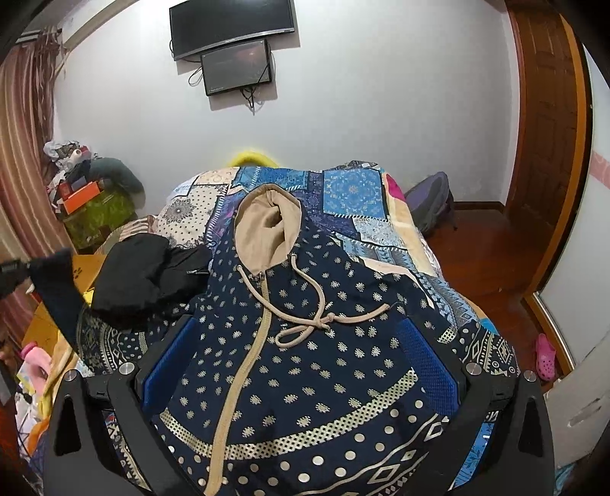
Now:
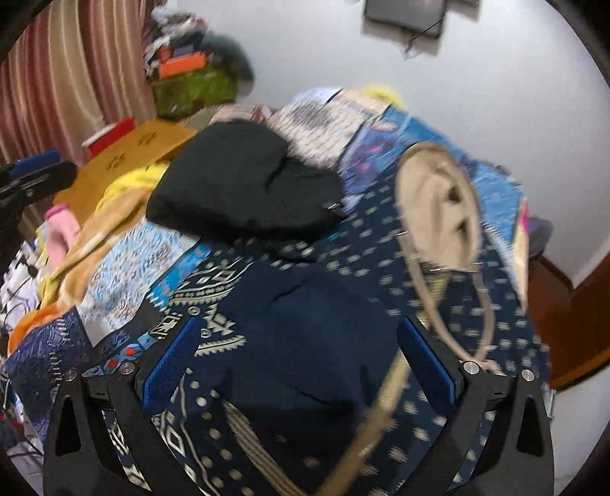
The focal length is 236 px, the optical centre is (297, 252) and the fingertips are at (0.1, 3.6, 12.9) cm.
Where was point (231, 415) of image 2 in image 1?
[167, 420]
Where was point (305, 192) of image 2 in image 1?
[178, 270]
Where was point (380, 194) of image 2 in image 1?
[225, 247]
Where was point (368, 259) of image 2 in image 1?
[224, 294]
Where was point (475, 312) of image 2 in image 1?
[303, 287]
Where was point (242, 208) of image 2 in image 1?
[140, 296]
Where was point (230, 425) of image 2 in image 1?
[167, 426]
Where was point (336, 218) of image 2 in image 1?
[203, 277]
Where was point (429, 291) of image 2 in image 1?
[260, 292]
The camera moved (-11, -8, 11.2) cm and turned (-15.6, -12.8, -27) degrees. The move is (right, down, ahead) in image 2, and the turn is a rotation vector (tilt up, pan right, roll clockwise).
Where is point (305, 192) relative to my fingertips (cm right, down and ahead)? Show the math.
In image 1: (178, 270)
Lens distortion: too large to triangulate
Depth by eye ≈ 33.2 cm
Right of the camera ≈ 1.1 cm
Down from the camera ≈ -8.6 cm
From the fingertips = (right, down, depth) − fingertips = (1.1, -8.6, 33.2) − (0.1, 3.6, 12.9) = (1.0, -12.2, 20.3) cm
If I closed now, would that point be between the fingertips? no
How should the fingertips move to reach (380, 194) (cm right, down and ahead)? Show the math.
In image 1: (225, 247)
Lens distortion: too large to triangulate
Depth by eye ≈ 29.9 cm
Right of the camera ≈ 11.1 cm
Down from the camera ≈ -7.8 cm
From the fingertips = (right, down, depth) − fingertips = (11.1, -7.8, 29.9) − (0.1, 3.6, 12.9) = (11.0, -11.4, 17.0) cm
If I closed now, would that point be between the fingertips? no
